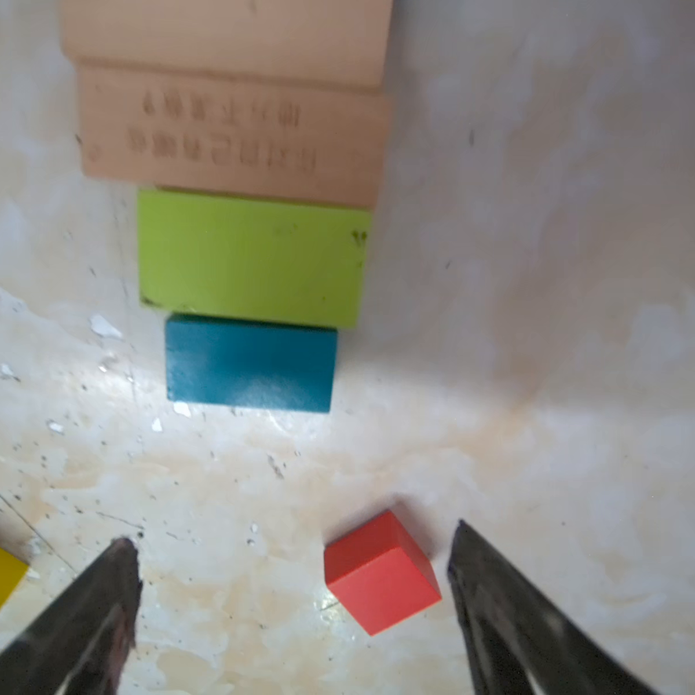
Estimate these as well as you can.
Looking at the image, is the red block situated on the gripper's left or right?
right
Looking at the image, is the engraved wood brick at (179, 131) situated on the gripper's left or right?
left
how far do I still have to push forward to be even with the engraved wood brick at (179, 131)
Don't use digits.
four centimetres
